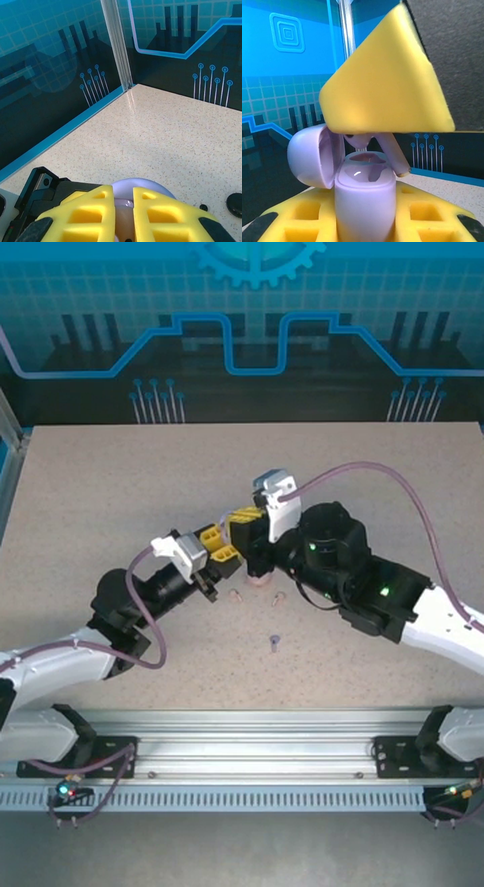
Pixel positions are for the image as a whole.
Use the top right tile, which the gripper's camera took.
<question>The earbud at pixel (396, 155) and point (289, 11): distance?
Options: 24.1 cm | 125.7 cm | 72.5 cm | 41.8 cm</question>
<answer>72.5 cm</answer>
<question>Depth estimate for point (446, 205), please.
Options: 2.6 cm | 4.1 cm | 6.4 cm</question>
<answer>6.4 cm</answer>
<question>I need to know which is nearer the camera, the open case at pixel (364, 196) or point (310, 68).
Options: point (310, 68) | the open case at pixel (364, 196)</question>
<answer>the open case at pixel (364, 196)</answer>
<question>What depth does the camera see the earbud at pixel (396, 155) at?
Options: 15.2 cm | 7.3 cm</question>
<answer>7.3 cm</answer>
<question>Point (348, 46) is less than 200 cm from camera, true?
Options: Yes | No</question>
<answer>Yes</answer>
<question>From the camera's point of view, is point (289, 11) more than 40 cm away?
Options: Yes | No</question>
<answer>Yes</answer>
